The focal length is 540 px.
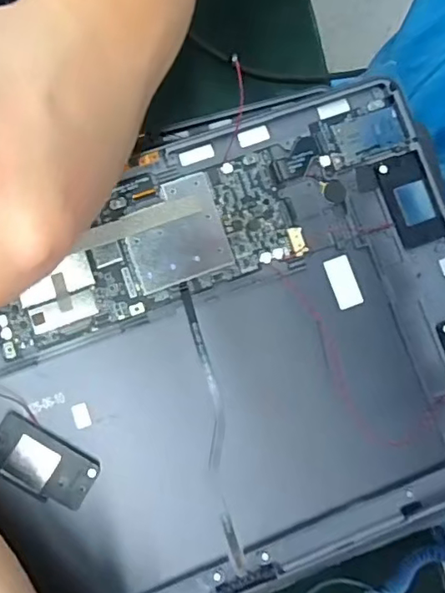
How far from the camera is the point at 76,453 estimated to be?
0.672 feet

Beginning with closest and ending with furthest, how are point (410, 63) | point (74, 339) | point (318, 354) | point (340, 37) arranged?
point (74, 339) → point (318, 354) → point (410, 63) → point (340, 37)

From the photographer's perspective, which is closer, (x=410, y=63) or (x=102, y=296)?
(x=102, y=296)

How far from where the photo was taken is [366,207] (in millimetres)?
231

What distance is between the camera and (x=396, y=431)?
0.783 feet

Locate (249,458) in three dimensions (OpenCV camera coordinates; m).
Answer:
(0.008, 0.061, 0.227)

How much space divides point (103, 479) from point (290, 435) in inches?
2.96

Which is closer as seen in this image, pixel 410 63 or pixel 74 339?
pixel 74 339

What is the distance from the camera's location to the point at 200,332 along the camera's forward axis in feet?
0.71

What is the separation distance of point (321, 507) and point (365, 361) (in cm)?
5.8

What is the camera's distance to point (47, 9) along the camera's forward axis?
144 millimetres

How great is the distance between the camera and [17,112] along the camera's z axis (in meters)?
0.13

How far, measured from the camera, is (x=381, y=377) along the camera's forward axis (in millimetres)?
238

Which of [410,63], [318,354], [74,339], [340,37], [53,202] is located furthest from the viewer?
[340,37]

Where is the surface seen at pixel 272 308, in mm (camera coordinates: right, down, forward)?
(18, 3, 226)

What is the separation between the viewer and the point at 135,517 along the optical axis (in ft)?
0.70

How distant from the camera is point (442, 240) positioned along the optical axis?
238 millimetres

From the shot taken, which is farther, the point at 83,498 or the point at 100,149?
the point at 83,498

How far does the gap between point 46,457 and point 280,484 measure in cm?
9.1

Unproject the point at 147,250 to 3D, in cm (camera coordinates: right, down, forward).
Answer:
(-3.0, -1.9, 20.7)

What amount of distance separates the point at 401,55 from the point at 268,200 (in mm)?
125

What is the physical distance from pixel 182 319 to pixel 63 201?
0.09 m

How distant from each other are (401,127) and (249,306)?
0.322ft
